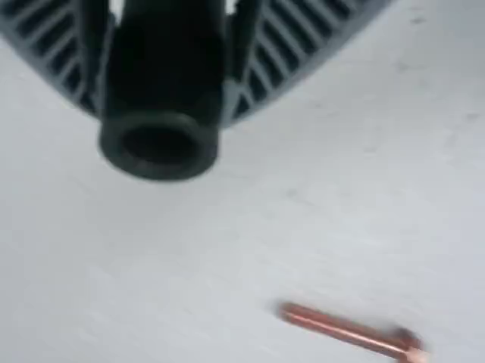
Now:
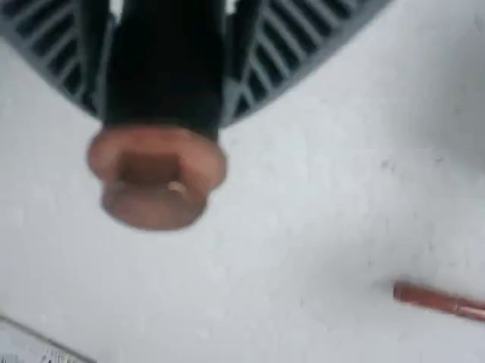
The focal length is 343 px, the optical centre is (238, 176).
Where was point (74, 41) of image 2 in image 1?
on the gripper
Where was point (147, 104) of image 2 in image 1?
on the gripper
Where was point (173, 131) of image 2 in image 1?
moved
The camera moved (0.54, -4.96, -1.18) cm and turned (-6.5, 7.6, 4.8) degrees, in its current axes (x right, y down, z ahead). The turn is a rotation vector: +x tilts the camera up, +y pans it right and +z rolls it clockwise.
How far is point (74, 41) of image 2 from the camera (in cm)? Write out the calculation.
Same point in image 1: it moves with the camera, so can't triangulate
Depth by eye ≈ 10.1 cm
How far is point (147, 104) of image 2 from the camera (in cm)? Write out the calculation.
Same point in image 1: it moves with the camera, so can't triangulate
Depth by eye ≈ 9.5 cm
